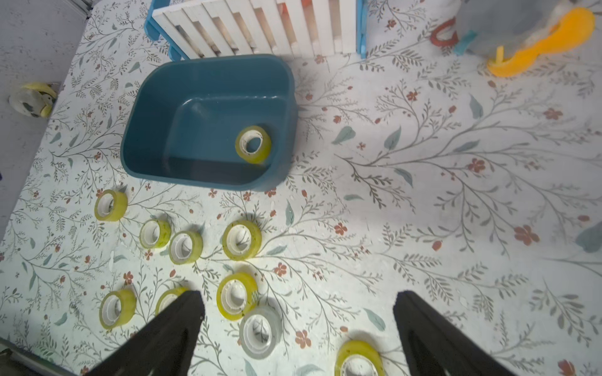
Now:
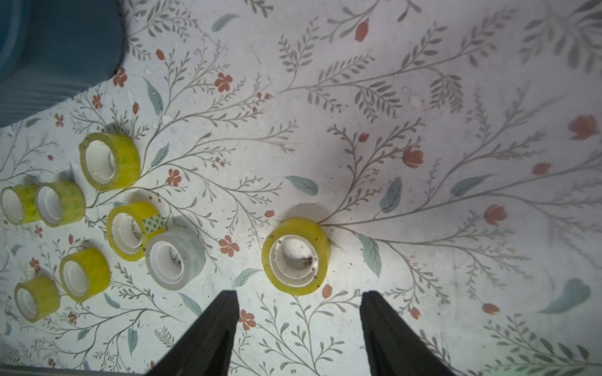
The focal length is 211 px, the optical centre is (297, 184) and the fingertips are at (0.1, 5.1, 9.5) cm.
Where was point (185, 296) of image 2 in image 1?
[249, 365]
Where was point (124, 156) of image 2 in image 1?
[256, 243]
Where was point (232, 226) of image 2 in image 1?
[311, 325]
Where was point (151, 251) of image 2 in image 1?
[248, 319]
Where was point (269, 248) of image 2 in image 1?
[342, 360]
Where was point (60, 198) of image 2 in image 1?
[192, 246]
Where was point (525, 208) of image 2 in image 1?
out of view
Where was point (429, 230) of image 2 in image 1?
out of view
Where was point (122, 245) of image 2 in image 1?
[224, 302]
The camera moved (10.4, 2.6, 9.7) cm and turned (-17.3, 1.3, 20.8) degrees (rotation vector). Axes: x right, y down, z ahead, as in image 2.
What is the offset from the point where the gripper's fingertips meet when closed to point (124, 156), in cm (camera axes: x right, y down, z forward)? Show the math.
Match in image 1: (256, 243)
Lens distortion: small
With the camera's turn undone = (256, 243) rotated by (17.3, -1.3, -20.8) degrees = (265, 190)
Shift in x = 265 - 124 = 141 px
Pixels from centre = 265 - 297 = -32 px
Depth = (focal length * move right - pixels from centre * move ahead) / shift = (211 * 10.4 - (-32) * 9.7) / 141 = (2194.4 - (-310.4)) / 141 = 2504.8 / 141 = 17.8 cm
Right of the camera ~ -14.7 cm
Down from the camera ~ -2.2 cm
From the fingertips = (right, down, depth) - fingertips = (-14.7, -2.2, 17.8) - (0.1, 5.1, 9.5) = (-14.8, -7.3, 8.3) cm
If I closed now, would that point be between the fingertips? no
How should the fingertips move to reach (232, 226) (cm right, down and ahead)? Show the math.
Match in image 1: (311, 325)
Lens distortion: small
With the camera's turn undone = (311, 325) rotated by (17.3, -1.3, -20.8) degrees = (337, 236)
Shift in x = 337 - 232 = 105 px
Pixels from centre = 337 - 297 = 40 px
Depth = (focal length * move right - pixels from centre * move ahead) / shift = (211 * 10.4 - 40 * 9.7) / 105 = (2194.4 - 388) / 105 = 1806.4 / 105 = 17.2 cm
Right of the camera ~ -5.3 cm
Down from the camera ~ 3.2 cm
From the fingertips = (right, down, depth) - fingertips = (-5.3, 3.2, 17.2) - (0.1, 5.1, 9.5) = (-5.4, -1.9, 7.7) cm
If I closed now, would that point be between the fingertips? no
